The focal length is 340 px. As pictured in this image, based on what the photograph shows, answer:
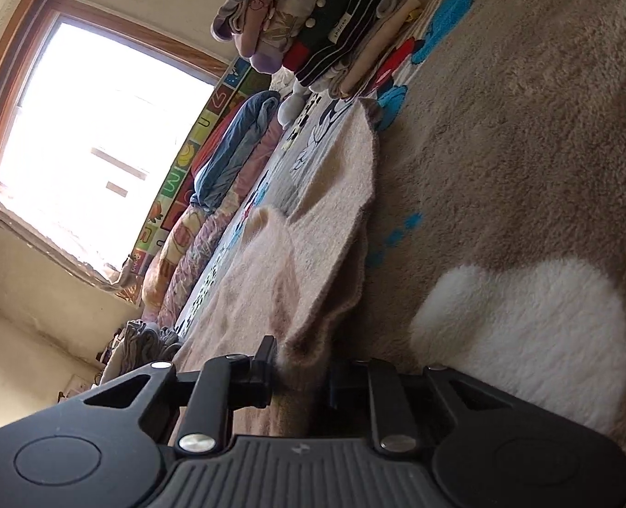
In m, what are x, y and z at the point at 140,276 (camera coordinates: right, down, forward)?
(-1.020, 0.128, 1.851)

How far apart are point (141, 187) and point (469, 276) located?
6.730 ft

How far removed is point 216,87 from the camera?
1.596m

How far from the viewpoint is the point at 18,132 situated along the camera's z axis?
153.9 cm

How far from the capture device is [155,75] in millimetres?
1646

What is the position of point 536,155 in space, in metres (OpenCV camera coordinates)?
(0.073, -0.032, 0.091)

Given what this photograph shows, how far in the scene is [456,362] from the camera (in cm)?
9.0

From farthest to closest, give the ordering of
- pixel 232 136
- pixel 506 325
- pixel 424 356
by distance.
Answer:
pixel 232 136 → pixel 424 356 → pixel 506 325

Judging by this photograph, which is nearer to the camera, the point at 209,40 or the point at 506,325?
the point at 506,325

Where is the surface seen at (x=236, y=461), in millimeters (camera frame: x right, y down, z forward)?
(-13, 36, 50)

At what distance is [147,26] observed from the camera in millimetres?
1441

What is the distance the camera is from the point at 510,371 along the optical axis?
0.072 meters

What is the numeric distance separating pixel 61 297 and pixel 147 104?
1.424 metres

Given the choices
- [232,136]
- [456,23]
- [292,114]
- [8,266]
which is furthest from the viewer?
[8,266]

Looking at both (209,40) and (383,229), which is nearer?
(383,229)

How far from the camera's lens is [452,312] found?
10.1 cm

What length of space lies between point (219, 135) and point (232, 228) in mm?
745

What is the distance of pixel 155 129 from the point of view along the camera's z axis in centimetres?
174.4

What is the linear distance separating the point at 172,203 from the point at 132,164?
14.68 inches

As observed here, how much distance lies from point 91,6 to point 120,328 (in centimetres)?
212.5

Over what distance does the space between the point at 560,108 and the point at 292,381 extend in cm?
12.8

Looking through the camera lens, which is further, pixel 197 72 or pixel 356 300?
pixel 197 72

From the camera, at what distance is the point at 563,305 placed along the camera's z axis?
2.58 inches
